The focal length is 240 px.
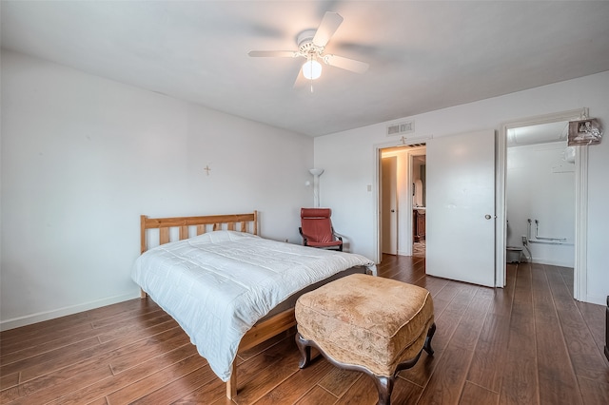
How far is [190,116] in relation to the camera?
329 cm

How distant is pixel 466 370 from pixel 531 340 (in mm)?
820

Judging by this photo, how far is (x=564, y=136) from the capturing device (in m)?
3.92

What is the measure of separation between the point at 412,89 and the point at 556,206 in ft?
12.3

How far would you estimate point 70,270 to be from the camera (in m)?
2.44

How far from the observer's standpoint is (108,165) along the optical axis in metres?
2.64

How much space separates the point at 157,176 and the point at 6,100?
1.33 metres

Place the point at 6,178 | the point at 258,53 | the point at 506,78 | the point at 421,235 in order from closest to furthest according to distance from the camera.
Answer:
the point at 258,53, the point at 6,178, the point at 506,78, the point at 421,235

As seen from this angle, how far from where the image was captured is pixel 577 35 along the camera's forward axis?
1.97 meters

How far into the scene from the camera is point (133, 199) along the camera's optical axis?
2.81 m

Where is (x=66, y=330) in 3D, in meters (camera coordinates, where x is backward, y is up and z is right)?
(-2.15, -1.15, -2.15)

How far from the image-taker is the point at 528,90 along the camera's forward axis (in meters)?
2.96

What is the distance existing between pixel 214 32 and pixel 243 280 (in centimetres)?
194

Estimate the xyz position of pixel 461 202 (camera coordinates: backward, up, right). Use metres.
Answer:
(-3.44, -0.01, 2.27)

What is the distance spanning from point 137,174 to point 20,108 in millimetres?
1042

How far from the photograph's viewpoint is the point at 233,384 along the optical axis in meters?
1.42

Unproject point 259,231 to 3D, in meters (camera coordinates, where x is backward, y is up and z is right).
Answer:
(-4.15, -0.51, -0.79)

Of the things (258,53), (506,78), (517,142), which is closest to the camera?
(258,53)

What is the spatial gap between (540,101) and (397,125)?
1.72 meters

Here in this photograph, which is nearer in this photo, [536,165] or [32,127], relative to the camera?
[32,127]

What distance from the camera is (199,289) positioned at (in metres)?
1.63

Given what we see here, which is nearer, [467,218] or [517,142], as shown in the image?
[467,218]
